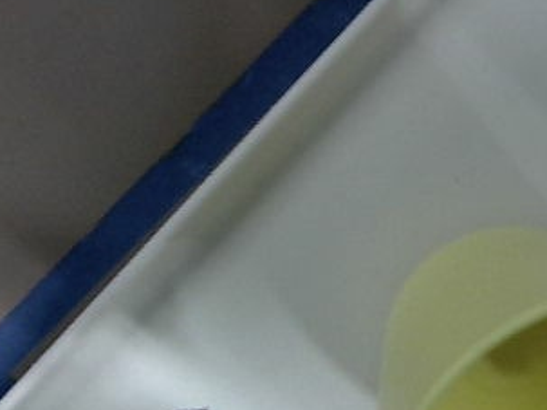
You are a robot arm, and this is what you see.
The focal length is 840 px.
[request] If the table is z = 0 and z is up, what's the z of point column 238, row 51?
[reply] 0.0 cm
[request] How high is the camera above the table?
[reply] 19.1 cm
